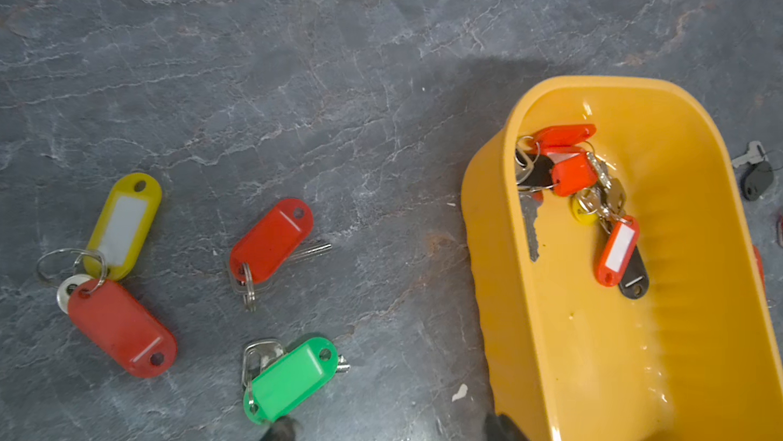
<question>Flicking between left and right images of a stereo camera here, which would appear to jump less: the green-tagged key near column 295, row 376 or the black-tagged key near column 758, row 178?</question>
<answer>the black-tagged key</answer>
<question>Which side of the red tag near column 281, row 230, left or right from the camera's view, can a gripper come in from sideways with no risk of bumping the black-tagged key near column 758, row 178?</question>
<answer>left</answer>
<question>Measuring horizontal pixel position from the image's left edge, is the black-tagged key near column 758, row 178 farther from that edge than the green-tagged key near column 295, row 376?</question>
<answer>yes</answer>
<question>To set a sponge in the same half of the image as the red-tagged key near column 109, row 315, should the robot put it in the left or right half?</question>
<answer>left</answer>
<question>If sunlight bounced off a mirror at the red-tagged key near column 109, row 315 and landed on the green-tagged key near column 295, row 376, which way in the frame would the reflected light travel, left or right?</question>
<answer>right</answer>
